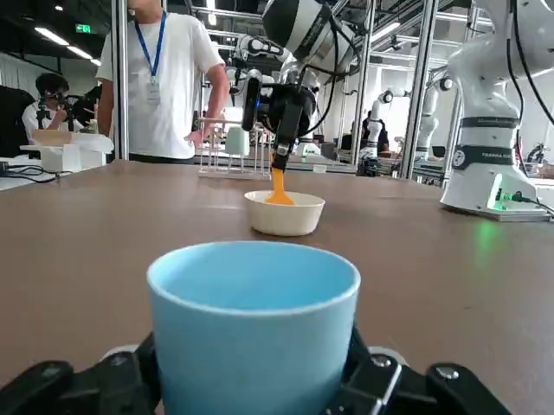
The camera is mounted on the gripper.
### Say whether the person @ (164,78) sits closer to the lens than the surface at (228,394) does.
No.

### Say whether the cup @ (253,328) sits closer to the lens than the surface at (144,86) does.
Yes.

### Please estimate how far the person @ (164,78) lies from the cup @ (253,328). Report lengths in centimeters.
158.7 centimeters.

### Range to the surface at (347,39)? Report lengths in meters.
0.515 meters.

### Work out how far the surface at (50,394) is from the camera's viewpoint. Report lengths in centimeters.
9.1 centimeters.

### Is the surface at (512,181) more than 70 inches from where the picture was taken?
No.

